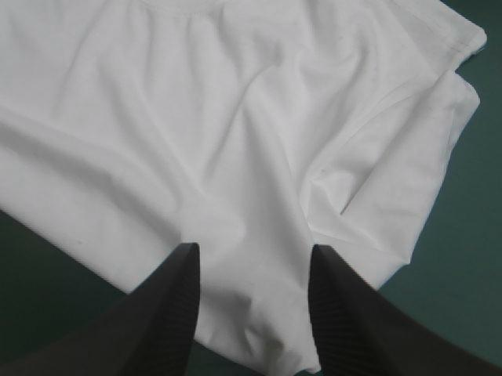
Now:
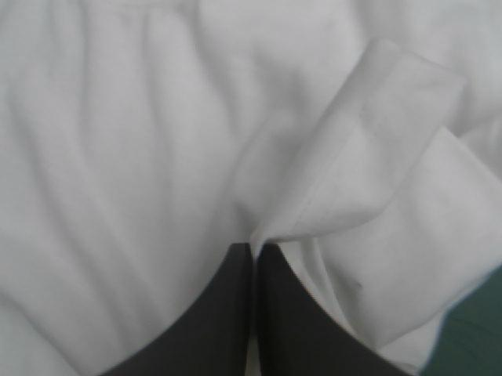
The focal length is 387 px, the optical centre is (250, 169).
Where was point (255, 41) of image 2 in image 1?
[253, 30]
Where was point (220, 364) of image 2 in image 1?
on the gripper
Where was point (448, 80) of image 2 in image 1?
[356, 45]
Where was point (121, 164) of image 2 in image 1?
[173, 96]
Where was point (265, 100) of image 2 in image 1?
[259, 60]
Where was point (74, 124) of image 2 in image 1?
[143, 75]
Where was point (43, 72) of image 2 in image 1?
[124, 47]
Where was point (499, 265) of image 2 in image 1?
[387, 133]
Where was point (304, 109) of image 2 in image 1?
[282, 63]
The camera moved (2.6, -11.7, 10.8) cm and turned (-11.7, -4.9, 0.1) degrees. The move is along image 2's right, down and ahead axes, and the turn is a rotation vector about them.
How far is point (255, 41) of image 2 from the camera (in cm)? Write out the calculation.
In image 1: (253, 30)
Lens distortion: small
With the camera's turn undone = (253, 30) rotated by (11.7, 4.9, -0.1) degrees = (288, -69)
Parallax in y = -69 - 41 = -110 px
Pixels from centre = -69 - 169 = -238 px
Depth = (focal length * move down - pixels from centre * move ahead) / parallax = (387 * (-11.7) - (-238) * 10.8) / (-110) = (-4527.9 - (-2570.4)) / (-110) = -1957.5 / (-110) = 17.8 cm
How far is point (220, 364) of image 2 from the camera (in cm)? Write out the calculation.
In image 1: it moves with the camera, so can't triangulate
Depth ≈ 6.1 cm
